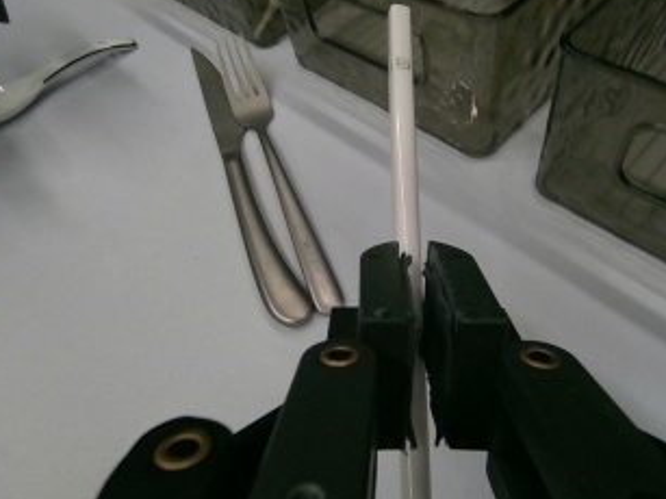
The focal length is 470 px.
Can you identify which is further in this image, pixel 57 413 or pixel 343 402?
pixel 57 413

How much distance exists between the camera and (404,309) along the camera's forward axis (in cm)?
7.6

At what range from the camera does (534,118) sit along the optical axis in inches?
9.40

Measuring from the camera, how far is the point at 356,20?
0.751ft

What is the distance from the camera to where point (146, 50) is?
352mm

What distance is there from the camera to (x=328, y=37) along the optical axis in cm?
25.9

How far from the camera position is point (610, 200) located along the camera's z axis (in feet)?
0.597

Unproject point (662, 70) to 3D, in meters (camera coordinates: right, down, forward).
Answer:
(0.177, -0.096, 0.239)

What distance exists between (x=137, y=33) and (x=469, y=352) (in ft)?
1.268

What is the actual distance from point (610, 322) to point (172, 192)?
22.2cm

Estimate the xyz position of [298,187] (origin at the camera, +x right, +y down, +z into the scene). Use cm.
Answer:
(-1.7, -3.2, 24.5)

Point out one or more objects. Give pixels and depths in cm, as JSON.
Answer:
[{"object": "white spoon", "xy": [3, 92], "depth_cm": 33.6}, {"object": "steel fork", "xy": [267, 148], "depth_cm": 26.2}, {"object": "white chopstick", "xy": [402, 124], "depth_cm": 10.0}]

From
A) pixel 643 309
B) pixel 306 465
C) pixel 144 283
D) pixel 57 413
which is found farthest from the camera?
pixel 144 283

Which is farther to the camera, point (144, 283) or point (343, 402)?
point (144, 283)

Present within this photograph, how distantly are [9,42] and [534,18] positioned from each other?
0.414 m

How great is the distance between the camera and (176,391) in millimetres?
197

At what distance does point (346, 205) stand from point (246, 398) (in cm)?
9.9

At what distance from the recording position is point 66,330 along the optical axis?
0.748 ft
